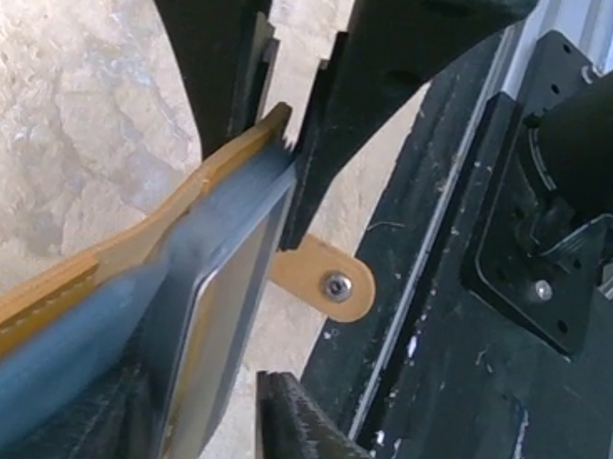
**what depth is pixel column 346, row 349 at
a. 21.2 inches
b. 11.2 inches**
b

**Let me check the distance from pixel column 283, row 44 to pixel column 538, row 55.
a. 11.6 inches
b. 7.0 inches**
b

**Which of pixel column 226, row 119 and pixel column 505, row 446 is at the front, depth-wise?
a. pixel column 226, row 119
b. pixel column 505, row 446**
a

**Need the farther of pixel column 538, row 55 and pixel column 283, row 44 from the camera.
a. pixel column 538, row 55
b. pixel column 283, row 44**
a

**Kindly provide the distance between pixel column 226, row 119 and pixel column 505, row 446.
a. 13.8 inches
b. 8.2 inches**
b

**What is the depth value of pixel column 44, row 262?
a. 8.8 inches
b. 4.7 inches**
a

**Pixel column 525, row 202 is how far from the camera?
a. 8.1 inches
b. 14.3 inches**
b

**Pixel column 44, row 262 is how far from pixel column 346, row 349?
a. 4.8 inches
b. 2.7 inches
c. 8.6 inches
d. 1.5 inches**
a

